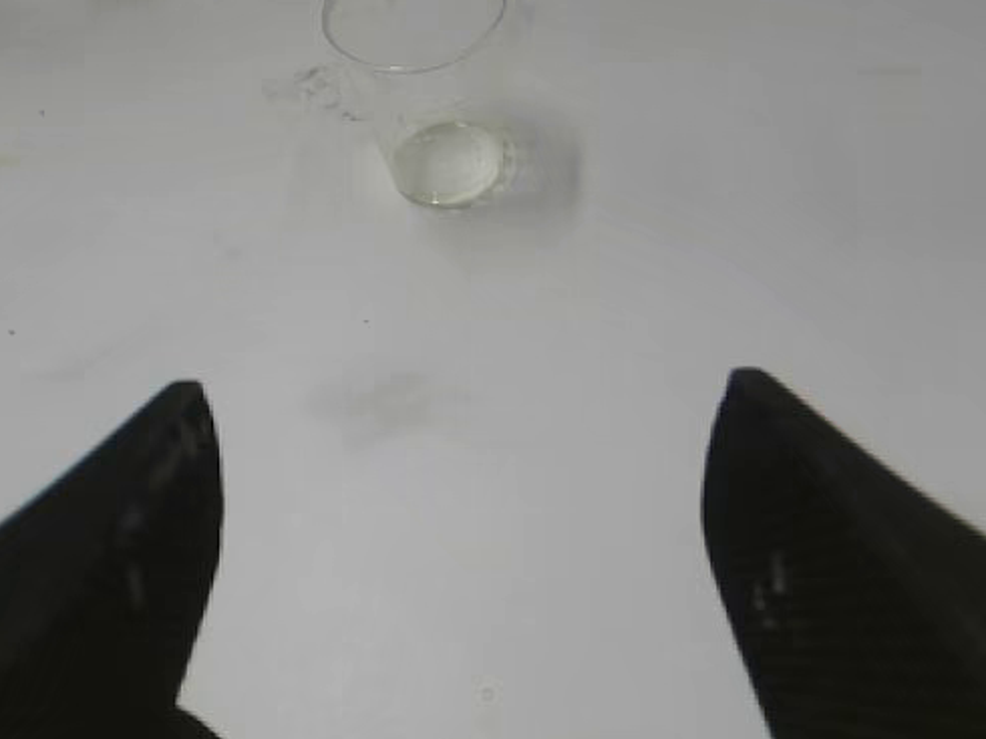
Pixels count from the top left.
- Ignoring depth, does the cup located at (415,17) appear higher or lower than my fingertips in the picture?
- The cup located at (415,17) is higher in the picture.
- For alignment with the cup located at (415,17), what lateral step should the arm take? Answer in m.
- Something like 0.015 m left.
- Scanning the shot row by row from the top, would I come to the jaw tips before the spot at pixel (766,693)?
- Yes.
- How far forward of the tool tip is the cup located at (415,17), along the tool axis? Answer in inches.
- 12.4 in.
